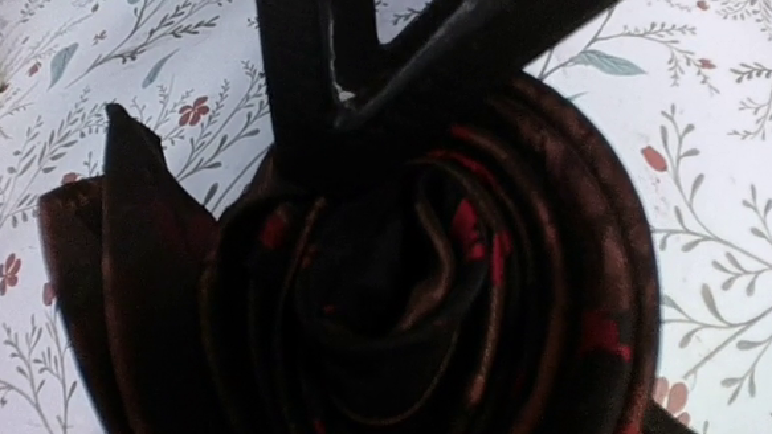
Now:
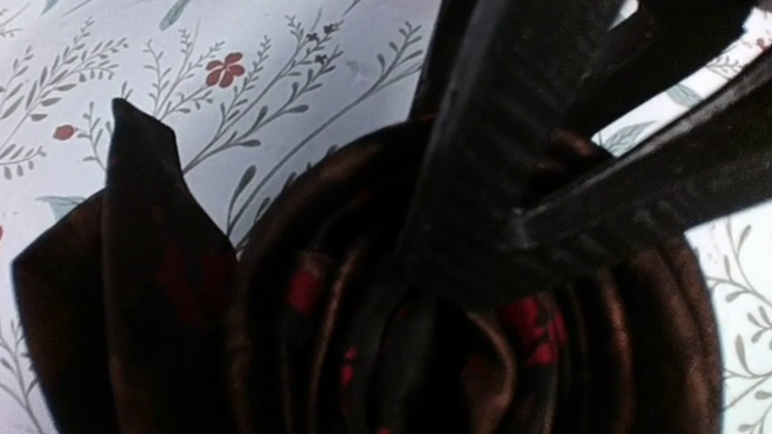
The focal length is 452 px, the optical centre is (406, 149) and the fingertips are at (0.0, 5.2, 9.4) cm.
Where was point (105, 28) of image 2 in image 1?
[99, 93]
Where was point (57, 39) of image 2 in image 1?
[61, 107]
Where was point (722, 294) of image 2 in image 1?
[676, 244]
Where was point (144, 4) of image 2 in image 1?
[130, 70]
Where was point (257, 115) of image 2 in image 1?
[219, 143]
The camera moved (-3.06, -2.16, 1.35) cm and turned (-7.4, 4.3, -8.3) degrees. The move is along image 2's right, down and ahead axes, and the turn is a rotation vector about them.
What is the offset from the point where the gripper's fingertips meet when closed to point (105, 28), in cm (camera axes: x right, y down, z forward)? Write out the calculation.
In image 1: (99, 93)
Lens distortion: too large to triangulate
Estimated depth ≈ 14.4 cm
Right of the camera ≈ -11.7 cm
Down from the camera ≈ -4.7 cm
Offset = (right, down, depth) - fingertips = (-11.7, -4.7, 14.4) - (0.0, 5.2, 9.4) = (-11.7, -9.9, 5.0) cm
Between the fingers? no
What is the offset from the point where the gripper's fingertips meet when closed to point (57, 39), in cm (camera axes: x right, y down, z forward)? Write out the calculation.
In image 1: (61, 107)
Lens distortion: significant, but it mostly cancels in the depth
Corrected for the turn = (61, 107) rotated by (7.4, -4.3, 8.3) degrees = (8, -15)
Parallax in y = -15 - 39 = -54 px
Pixels from centre = -15 - 149 = -164 px
Depth = (focal length * move down - pixels from centre * move ahead) / parallax = (452 * (-2.16) - (-164) * 1.35) / (-54) = (-976.32 - (-221.4)) / (-54) = -754.92 / (-54) = 14.0 cm
Right of the camera ≈ -14.0 cm
Down from the camera ≈ -4.4 cm
Offset = (right, down, depth) - fingertips = (-14.0, -4.4, 14.0) - (0.0, 5.2, 9.4) = (-14.0, -9.6, 4.6) cm
Between the fingers? no
